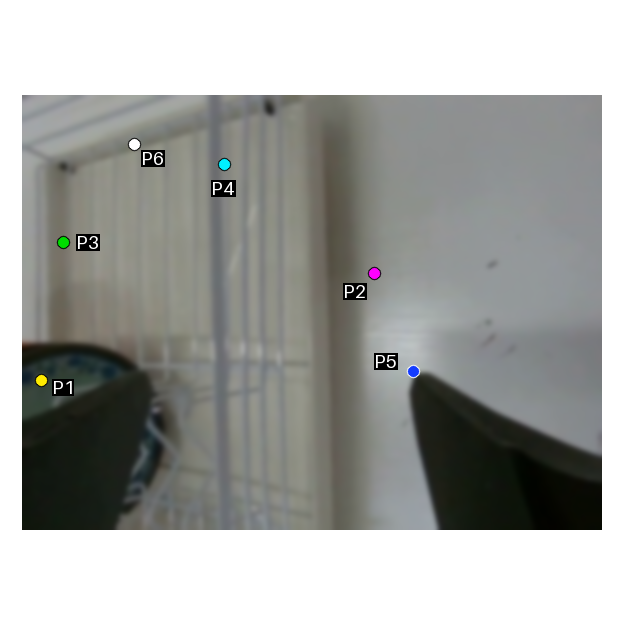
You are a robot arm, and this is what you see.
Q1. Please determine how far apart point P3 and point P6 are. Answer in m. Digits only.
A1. 0.128

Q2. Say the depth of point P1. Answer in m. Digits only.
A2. 0.321

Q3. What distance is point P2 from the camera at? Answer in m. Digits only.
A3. 0.335

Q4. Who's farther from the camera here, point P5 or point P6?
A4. point P6

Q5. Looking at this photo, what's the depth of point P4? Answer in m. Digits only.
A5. 0.370

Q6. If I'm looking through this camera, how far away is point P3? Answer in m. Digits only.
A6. 0.454

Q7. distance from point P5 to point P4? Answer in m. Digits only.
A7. 0.219

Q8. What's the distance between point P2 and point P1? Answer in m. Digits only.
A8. 0.253

